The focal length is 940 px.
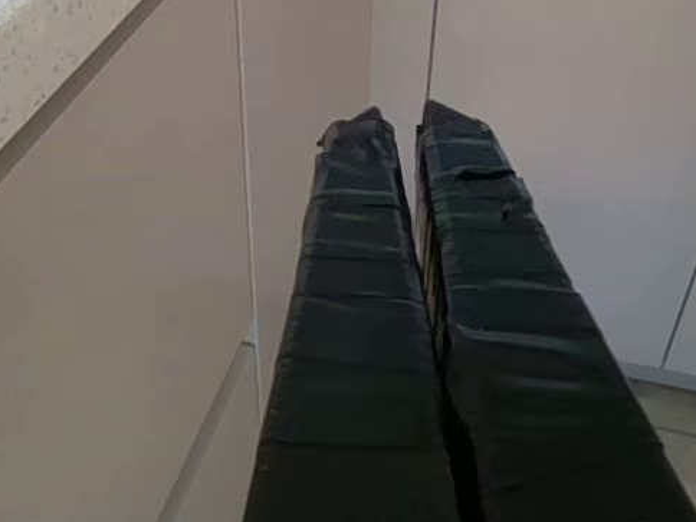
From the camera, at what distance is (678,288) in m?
1.032

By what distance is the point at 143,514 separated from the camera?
21.38 inches

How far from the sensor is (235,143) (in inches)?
22.34

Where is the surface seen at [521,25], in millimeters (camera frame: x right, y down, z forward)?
(161, -222, 871)

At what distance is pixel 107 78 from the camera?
1.233ft

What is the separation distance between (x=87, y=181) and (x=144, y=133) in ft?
0.185

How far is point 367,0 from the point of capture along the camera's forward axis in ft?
2.813

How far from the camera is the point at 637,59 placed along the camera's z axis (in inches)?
34.18

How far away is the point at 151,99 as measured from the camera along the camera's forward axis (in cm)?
42.7

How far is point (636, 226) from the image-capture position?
99.1cm

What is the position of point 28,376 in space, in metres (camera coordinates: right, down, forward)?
(-0.126, 0.045, 0.367)

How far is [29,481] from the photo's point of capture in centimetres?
38.6

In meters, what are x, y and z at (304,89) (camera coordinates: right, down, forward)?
(-0.034, -0.130, 0.699)

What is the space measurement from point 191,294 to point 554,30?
48.6 centimetres
